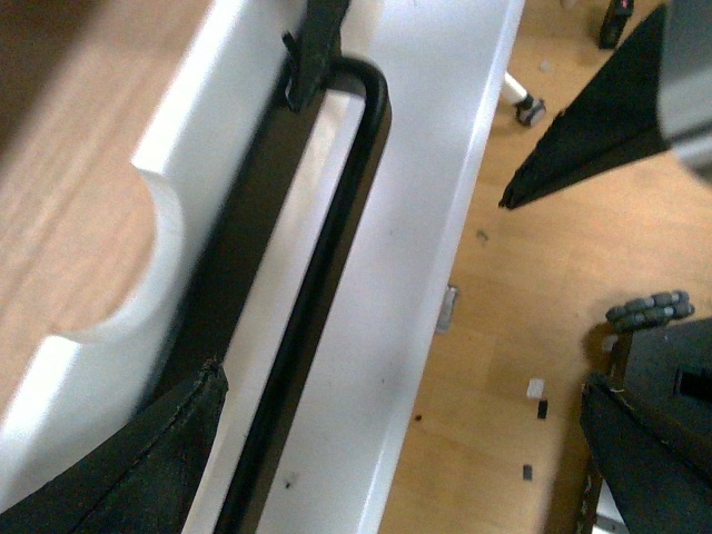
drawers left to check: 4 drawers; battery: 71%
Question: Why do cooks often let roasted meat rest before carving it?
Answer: So it keeps more of its juices.

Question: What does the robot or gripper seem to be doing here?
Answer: Possibly working at an open white drawer, though it's hard to be sure.

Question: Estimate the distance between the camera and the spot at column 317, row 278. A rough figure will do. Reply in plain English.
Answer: The spot at column 317, row 278 sits 5 inches from the camera.

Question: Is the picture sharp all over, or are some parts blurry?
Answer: Some parts are blurry, such as the grey and dark shape at the upper right.

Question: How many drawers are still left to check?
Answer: 4 drawers

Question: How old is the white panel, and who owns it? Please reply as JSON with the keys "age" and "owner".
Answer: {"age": "can't tell from the photo", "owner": "can't tell from the photo"}

